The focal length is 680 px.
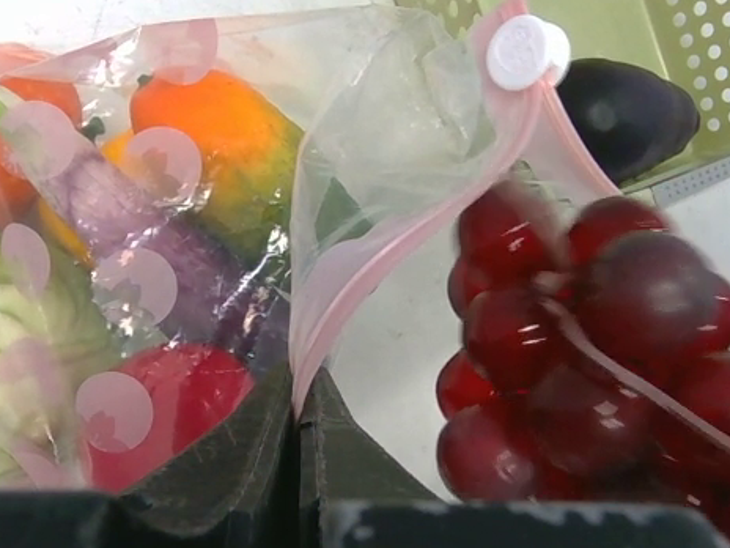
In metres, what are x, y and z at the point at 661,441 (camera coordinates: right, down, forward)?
(0.051, 0.029, 0.120)

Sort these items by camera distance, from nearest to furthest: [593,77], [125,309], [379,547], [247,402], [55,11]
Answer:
[379,547] < [247,402] < [125,309] < [55,11] < [593,77]

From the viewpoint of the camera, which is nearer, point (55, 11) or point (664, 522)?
point (664, 522)

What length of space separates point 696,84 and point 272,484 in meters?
0.475

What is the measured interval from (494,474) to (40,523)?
0.104 m

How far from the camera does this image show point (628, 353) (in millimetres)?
123

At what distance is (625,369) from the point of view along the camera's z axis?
0.121 metres

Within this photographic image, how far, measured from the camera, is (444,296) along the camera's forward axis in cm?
40.7

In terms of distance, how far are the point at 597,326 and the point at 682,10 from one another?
0.419 m

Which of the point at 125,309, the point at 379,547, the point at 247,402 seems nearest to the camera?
the point at 379,547

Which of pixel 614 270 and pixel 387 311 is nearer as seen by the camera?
pixel 614 270

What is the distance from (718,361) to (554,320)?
1.12 inches

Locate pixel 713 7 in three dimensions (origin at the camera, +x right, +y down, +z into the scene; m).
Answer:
(0.220, -0.168, 0.447)

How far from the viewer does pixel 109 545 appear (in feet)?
0.116

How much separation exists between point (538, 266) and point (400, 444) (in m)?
0.266

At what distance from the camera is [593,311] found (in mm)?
126

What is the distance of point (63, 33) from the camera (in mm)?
339

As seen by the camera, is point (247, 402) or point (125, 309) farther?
point (125, 309)

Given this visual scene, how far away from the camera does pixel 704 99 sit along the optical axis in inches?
18.54

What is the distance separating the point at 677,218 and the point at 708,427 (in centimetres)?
40.5

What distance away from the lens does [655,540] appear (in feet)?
0.105

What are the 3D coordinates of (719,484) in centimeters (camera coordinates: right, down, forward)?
(6.0, 3.5, 11.6)

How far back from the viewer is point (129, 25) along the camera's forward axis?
35.3cm
